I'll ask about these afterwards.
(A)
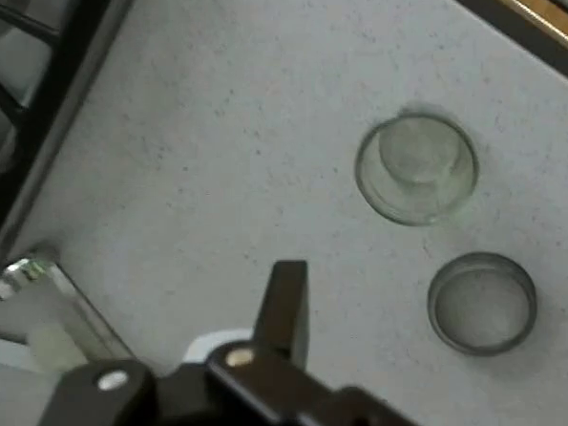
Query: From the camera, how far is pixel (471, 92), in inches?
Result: 20
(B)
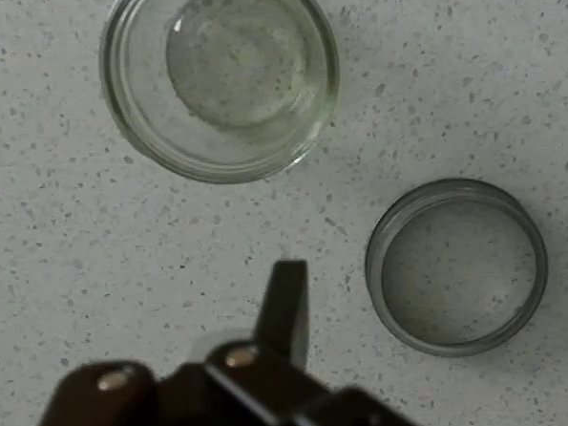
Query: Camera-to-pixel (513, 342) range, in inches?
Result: 14
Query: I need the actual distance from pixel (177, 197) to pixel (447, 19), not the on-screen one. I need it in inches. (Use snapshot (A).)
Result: 10
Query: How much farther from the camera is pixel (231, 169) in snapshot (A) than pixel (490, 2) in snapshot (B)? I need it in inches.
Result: 10
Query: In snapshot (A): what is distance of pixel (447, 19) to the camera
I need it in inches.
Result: 19
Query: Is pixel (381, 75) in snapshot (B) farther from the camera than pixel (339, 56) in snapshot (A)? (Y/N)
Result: N.
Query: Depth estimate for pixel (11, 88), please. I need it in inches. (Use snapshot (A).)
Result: 22
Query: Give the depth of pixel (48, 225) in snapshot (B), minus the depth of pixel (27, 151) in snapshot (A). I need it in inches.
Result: -9
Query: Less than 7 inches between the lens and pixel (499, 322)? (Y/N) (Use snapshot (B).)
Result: N.
